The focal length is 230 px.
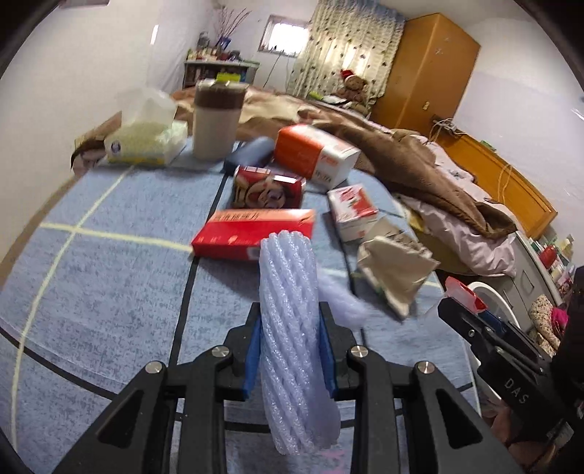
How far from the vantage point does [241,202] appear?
9.87 inches

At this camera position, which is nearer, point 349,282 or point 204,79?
point 349,282

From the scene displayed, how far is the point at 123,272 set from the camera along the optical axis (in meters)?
0.167

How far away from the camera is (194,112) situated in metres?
0.282

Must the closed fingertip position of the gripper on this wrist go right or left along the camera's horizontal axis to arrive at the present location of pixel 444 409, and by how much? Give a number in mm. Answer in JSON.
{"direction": "right", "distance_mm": 52}

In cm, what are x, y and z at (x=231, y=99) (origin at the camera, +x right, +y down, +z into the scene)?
(-8.7, -23.0, 27.4)

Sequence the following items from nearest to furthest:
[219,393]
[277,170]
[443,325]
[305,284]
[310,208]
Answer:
[219,393], [305,284], [443,325], [310,208], [277,170]

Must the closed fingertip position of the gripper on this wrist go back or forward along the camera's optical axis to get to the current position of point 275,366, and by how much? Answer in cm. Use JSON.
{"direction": "back", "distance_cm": 3.5}

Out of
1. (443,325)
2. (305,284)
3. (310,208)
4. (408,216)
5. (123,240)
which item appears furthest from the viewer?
(408,216)

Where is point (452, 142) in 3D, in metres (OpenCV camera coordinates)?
(1.402, -0.937, 1.372)

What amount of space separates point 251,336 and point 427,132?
2298 mm

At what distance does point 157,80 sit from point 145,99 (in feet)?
5.841

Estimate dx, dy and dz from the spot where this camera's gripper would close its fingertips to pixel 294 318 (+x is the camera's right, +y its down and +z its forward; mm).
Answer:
(3, -3, -26)

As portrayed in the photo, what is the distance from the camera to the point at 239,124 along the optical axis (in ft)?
2.054

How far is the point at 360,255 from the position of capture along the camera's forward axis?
0.724 ft

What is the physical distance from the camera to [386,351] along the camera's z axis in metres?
0.184

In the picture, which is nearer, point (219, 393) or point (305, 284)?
point (219, 393)

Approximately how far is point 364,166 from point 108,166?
0.684 m

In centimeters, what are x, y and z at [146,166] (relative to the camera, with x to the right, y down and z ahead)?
(-22.7, -13.7, 28.8)

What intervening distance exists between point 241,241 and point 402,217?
0.315 meters

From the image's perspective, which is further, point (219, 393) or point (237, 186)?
point (237, 186)

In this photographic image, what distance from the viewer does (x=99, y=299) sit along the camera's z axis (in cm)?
14.2

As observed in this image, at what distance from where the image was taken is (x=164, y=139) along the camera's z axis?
0.276 meters

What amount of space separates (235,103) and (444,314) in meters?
0.372

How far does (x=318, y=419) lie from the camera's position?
0.084 meters

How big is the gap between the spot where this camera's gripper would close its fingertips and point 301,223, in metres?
0.091

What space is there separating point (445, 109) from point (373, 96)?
2.842ft
